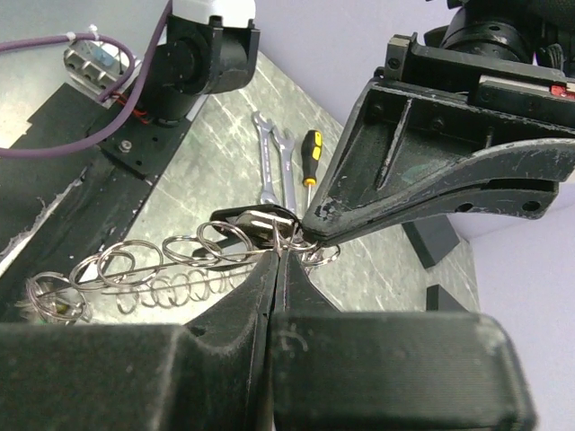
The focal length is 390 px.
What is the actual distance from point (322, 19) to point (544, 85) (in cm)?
53.2

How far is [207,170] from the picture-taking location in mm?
483

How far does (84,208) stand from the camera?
362 mm

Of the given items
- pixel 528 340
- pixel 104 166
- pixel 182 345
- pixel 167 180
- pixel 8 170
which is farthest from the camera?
pixel 528 340

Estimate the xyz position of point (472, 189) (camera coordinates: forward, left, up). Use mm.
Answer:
(180, -87, 12)

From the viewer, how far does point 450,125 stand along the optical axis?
0.180 meters

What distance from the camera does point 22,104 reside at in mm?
362

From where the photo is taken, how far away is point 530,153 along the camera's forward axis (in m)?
0.162

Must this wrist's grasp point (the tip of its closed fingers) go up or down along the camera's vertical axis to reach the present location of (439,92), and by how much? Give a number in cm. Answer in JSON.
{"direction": "up", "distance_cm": 7.5}

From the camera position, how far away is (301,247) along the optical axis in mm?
166

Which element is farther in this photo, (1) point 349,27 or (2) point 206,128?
(1) point 349,27

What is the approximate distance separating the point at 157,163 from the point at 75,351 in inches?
16.78

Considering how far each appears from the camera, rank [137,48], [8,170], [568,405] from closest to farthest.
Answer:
[8,170], [137,48], [568,405]

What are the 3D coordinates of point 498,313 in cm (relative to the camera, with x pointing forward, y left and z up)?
(80.0, -44.0, -20.5)

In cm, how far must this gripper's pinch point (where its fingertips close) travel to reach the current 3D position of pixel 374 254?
51.8

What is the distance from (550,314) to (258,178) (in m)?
0.617

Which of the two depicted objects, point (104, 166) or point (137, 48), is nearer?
point (104, 166)

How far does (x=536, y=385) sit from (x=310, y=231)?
0.727m

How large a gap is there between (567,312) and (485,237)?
265 millimetres

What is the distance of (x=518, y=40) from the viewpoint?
21.0cm

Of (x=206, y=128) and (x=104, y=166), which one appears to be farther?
(x=206, y=128)

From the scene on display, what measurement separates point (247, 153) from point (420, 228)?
38.5 centimetres

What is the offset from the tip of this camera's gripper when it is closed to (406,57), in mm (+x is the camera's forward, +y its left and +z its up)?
(33, -59, 93)

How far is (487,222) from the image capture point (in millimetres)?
911

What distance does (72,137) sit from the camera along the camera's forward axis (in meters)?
0.379

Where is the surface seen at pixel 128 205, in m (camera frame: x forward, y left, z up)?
(0.394, 0.160, 0.010)

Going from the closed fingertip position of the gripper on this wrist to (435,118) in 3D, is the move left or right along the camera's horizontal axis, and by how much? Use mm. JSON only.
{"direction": "right", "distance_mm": 71}
